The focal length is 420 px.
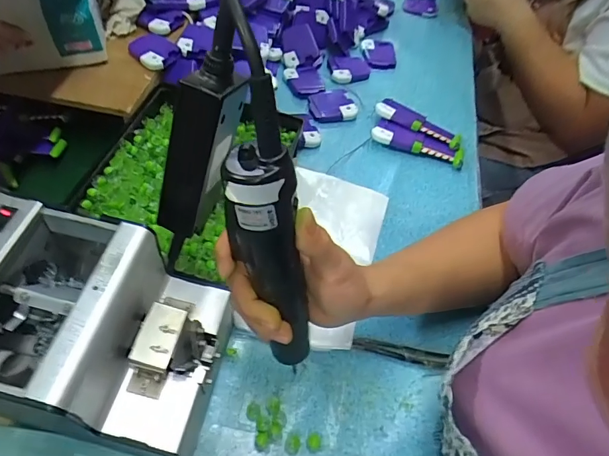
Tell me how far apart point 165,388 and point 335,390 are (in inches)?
6.16

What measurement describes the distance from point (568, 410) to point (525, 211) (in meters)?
0.176

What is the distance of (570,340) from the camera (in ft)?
0.760

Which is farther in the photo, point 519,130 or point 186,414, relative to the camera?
point 519,130

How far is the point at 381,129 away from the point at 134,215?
1.135 feet

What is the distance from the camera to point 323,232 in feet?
0.811

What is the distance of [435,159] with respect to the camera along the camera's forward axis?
583 mm

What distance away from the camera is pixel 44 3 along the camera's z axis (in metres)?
0.450

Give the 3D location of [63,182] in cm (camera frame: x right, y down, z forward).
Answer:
(-30.3, -5.8, 50.5)

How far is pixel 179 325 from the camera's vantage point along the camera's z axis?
290mm

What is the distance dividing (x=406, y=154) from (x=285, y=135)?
178 mm

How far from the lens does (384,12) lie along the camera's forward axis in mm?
828

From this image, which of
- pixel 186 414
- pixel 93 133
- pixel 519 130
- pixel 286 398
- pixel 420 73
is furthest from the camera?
pixel 519 130

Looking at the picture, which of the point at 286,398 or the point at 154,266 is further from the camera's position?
the point at 286,398

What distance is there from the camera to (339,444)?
0.356 metres

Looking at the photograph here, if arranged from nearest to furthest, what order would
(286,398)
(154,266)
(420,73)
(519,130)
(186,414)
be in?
(186,414)
(154,266)
(286,398)
(420,73)
(519,130)

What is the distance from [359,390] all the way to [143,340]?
0.665ft

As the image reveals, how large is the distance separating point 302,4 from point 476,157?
39.2cm

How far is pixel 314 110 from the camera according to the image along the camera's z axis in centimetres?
60.6

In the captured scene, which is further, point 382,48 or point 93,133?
point 382,48

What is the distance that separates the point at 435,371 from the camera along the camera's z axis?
0.402 metres

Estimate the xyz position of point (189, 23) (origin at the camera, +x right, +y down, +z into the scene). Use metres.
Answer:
(-0.168, -0.299, 0.600)

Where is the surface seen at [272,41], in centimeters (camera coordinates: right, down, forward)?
(-5.1, -29.1, 65.3)
